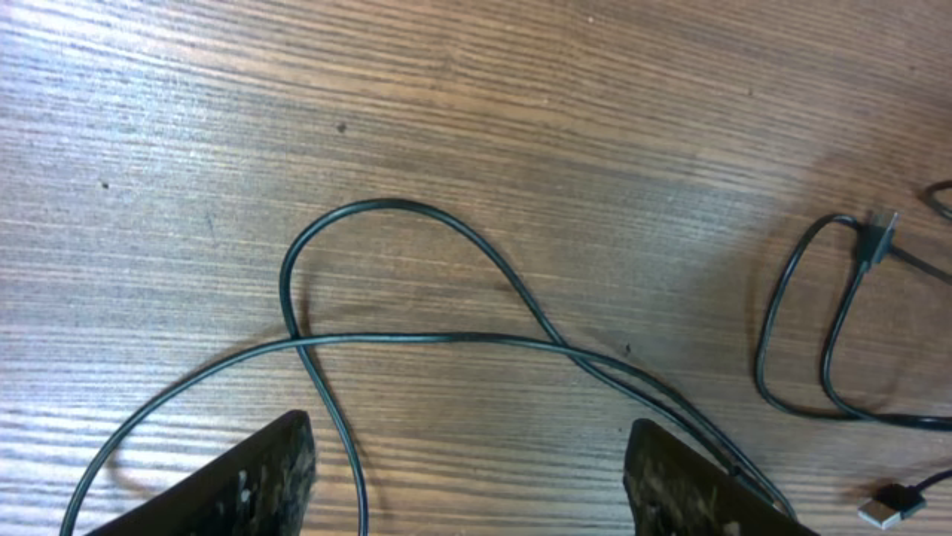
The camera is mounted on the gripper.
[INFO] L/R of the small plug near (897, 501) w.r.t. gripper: right
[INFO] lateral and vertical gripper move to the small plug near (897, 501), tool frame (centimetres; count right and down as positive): 22, 14
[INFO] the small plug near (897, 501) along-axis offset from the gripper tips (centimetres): 10
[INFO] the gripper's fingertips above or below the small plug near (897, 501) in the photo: above
